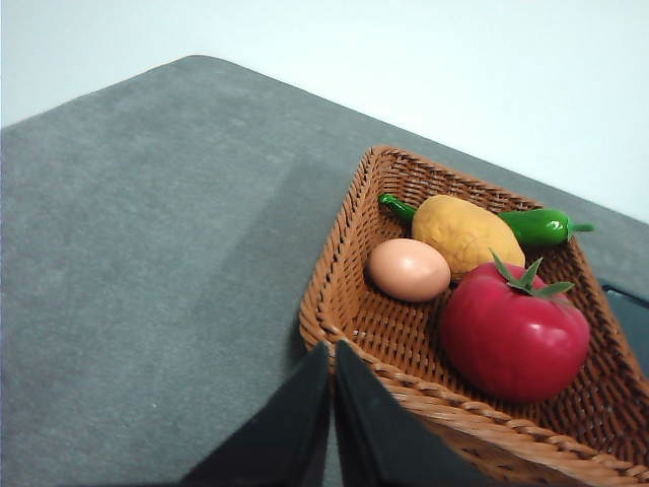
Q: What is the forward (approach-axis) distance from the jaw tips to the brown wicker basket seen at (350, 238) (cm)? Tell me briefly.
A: 16.4 centimetres in the pointing direction.
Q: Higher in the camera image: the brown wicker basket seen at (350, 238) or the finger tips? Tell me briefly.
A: In the camera image, the brown wicker basket seen at (350, 238) appears higher than the finger tips.
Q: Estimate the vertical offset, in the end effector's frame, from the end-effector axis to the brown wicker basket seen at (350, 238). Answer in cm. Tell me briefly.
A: Move 2.6 centimetres down.
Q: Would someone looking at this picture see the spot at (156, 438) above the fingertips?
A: No.
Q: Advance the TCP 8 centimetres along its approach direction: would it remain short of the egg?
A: yes
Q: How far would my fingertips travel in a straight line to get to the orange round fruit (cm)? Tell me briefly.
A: About 24.4 centimetres.
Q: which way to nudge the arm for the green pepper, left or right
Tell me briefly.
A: Hmm, right.
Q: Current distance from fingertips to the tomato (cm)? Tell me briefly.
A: Distance is 15.8 centimetres.
